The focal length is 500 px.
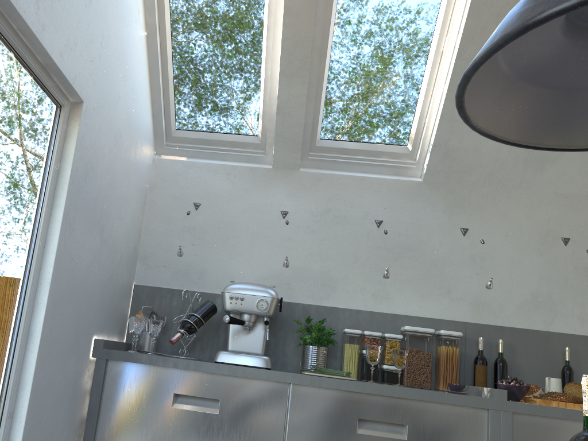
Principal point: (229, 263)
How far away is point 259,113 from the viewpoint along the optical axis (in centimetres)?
331

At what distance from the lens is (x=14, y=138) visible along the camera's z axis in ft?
6.09

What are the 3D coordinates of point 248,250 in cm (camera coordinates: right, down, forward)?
(11, -9, 326)

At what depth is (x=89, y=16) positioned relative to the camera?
2.22m

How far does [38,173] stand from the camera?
2.06m

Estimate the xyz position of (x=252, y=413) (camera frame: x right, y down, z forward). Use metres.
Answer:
(0.10, 0.76, 2.54)

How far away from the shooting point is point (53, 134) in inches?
84.9

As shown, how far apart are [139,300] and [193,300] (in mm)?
453

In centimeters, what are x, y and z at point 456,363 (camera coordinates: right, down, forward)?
(129, 58, 290)

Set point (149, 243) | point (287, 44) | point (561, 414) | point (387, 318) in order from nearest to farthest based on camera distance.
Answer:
point (561, 414) < point (287, 44) < point (387, 318) < point (149, 243)

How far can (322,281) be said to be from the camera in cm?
318

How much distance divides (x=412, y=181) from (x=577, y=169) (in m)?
0.96

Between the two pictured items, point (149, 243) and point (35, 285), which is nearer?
point (35, 285)

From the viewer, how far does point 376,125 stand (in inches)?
128

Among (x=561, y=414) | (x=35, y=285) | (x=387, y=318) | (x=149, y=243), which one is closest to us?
(x=35, y=285)

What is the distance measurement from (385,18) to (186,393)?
7.86 ft

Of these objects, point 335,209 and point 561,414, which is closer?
point 561,414

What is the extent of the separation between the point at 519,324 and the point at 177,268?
2131 millimetres

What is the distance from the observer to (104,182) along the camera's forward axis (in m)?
2.60

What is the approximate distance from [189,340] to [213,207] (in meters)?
0.89

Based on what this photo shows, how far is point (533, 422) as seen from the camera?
242 centimetres

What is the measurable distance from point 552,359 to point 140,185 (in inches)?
106

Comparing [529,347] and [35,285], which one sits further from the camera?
[529,347]
